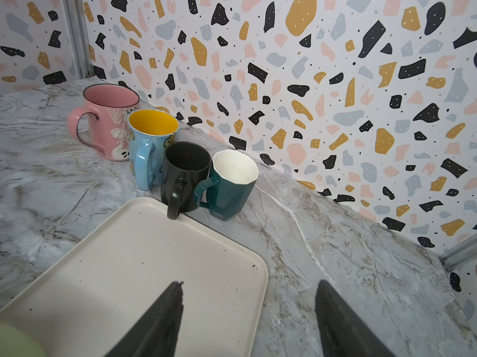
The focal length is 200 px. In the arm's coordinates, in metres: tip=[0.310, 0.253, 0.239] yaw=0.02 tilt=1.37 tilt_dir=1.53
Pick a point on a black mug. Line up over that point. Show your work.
Black mug: at (187, 161)
Where the gripper would land: below the image
Gap right in the image ~ -0.076 m
Gap up in the image ~ 0.281 m
Image right, in the arm's axes = (cos(yaw), sin(yaw)) = (cos(0.02), sin(0.02)) = (1.000, 0.020)
Image up, in the arm's axes = (-sin(yaw), cos(yaw)) = (-0.020, 1.000)
Move = gap right * image right + gap up * image up = -0.076 * (1.000, 0.020) + 0.281 * (-0.020, 1.000) = (-0.082, 0.279) m
Goal = tip + move = (0.310, 0.253) + (-0.082, 0.279) = (0.228, 0.532) m
Length of the move = sqrt((-0.082)**2 + 0.279**2) = 0.291 m
Lined up to begin with (within 0.02 m)? 0.291 >= 0.02, so no
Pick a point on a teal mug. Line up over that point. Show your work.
Teal mug: at (229, 185)
Where the gripper would land: below the image
Gap right in the image ~ 0.003 m
Gap up in the image ~ 0.201 m
Image right, in the arm's axes = (cos(yaw), sin(yaw)) = (cos(0.02), sin(0.02)) = (1.000, 0.020)
Image up, in the arm's axes = (-sin(yaw), cos(yaw)) = (-0.020, 1.000)
Move = gap right * image right + gap up * image up = 0.003 * (1.000, 0.020) + 0.201 * (-0.020, 1.000) = (-0.001, 0.201) m
Goal = tip + move = (0.310, 0.253) + (-0.001, 0.201) = (0.309, 0.454) m
Length of the move = sqrt((-0.001)**2 + 0.201**2) = 0.201 m
Lined up to begin with (within 0.02 m)? 0.201 >= 0.02, so no
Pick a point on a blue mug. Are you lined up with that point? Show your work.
Blue mug: at (153, 127)
Where the gripper would land: below the image
Gap right in the image ~ -0.155 m
Gap up in the image ~ 0.325 m
Image right, in the arm's axes = (cos(yaw), sin(yaw)) = (cos(0.02), sin(0.02)) = (1.000, 0.020)
Image up, in the arm's axes = (-sin(yaw), cos(yaw)) = (-0.020, 1.000)
Move = gap right * image right + gap up * image up = -0.155 * (1.000, 0.020) + 0.325 * (-0.020, 1.000) = (-0.162, 0.322) m
Goal = tip + move = (0.310, 0.253) + (-0.162, 0.322) = (0.148, 0.575) m
Length of the move = sqrt((-0.162)**2 + 0.322**2) = 0.360 m
Lined up (within 0.02 m)? 0.360 >= 0.02, so no
